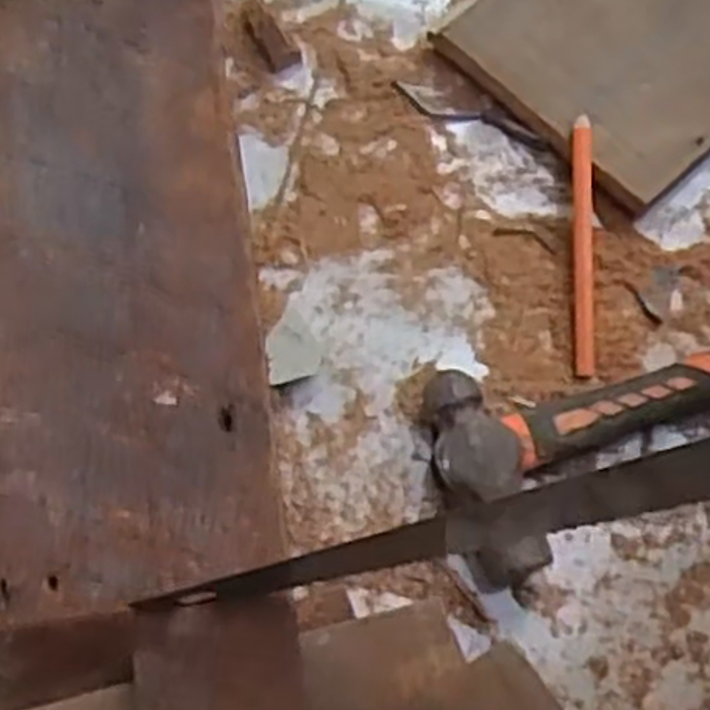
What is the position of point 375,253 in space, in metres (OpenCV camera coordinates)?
(0.012, -0.062, 0.646)

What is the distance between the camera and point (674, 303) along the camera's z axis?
63.9 centimetres

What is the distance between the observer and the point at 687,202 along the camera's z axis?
0.66 m

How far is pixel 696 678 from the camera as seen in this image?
0.56 meters

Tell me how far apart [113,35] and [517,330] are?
28.9 centimetres

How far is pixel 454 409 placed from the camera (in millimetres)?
577

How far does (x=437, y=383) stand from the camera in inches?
22.82

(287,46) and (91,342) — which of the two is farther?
(287,46)

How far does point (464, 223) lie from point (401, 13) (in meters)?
0.16

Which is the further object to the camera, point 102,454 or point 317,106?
point 317,106

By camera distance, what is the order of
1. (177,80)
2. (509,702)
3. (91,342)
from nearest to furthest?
(509,702) → (91,342) → (177,80)

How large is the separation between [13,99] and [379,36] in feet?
0.82

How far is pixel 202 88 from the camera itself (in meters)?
0.58

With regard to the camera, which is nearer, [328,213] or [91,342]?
[91,342]

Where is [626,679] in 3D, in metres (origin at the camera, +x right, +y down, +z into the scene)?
(0.146, 0.174, 0.564)

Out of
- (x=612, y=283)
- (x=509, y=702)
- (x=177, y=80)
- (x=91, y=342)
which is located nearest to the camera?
(x=509, y=702)

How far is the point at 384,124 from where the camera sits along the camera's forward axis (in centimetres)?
67.5

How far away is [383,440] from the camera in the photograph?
606 mm

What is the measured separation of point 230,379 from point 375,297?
0.498 feet

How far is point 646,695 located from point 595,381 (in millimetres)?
176

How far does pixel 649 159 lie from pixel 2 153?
1.247 feet

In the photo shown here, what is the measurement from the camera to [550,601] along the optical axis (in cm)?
57.8

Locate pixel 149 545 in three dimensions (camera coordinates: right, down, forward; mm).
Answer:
(-95, 88, 478)
